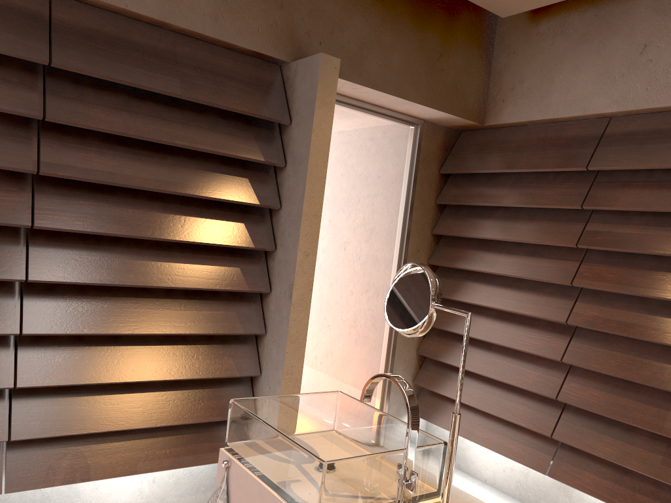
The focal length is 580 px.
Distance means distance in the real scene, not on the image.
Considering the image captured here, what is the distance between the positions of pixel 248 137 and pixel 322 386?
149cm

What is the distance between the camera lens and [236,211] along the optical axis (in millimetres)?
2562

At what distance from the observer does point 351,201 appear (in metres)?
3.27

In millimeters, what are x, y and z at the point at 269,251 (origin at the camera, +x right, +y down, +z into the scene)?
(-301, -1, 2657)

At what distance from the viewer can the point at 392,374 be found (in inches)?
47.6

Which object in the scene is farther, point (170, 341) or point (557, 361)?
point (557, 361)

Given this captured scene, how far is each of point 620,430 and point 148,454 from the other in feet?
6.84

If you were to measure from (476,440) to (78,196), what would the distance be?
239 centimetres

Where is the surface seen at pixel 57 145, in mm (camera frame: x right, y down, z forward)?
(-1003, -382, 2095)

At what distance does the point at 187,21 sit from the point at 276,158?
0.66m

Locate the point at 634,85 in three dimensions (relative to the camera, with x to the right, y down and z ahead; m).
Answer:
(1.41, -0.78, 2.74)

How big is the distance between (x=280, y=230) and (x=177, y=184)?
502 mm

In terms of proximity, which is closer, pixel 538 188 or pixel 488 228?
pixel 538 188

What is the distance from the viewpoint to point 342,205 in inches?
128

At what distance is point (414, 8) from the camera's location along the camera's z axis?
3.05 meters

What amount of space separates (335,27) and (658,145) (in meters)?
1.57

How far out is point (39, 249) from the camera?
6.86 ft

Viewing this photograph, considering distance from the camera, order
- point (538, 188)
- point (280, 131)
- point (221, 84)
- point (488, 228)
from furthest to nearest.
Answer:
point (488, 228) → point (538, 188) → point (280, 131) → point (221, 84)

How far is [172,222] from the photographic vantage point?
2.35m

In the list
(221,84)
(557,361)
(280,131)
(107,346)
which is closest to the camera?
(107,346)

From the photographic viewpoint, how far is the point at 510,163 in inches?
126

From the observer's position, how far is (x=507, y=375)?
310 centimetres

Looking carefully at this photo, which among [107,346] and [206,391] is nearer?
[107,346]
